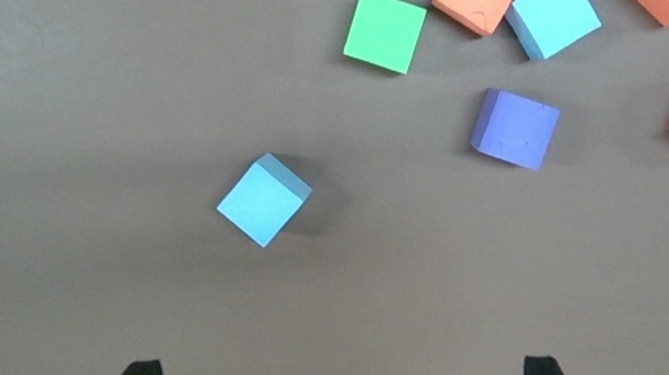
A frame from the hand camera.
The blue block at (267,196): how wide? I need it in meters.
0.070 meters
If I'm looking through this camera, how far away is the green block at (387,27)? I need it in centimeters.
I'd estimate 54.1 centimeters.
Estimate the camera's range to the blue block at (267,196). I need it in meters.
About 0.559 meters.
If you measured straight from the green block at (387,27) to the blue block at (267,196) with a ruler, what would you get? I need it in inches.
I'd say 7.4 inches.
